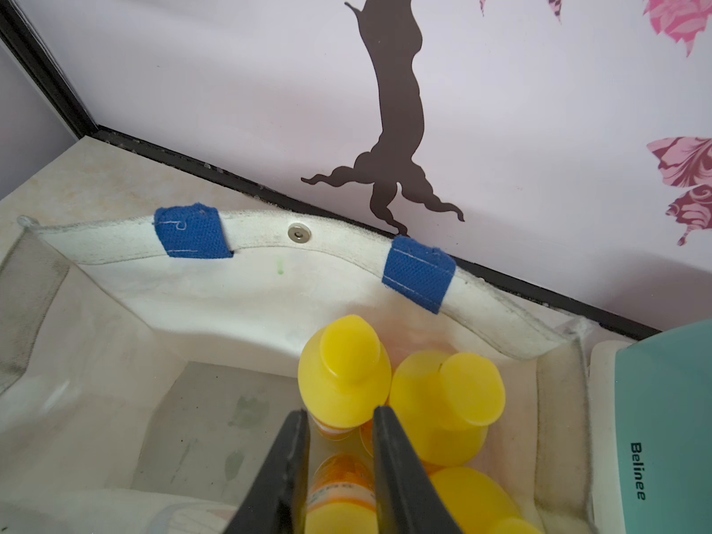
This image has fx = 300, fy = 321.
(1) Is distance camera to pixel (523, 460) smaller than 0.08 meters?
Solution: No.
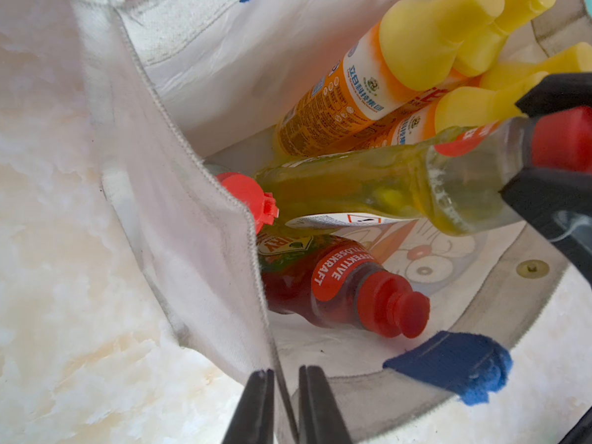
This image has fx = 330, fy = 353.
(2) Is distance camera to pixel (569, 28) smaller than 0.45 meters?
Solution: Yes.
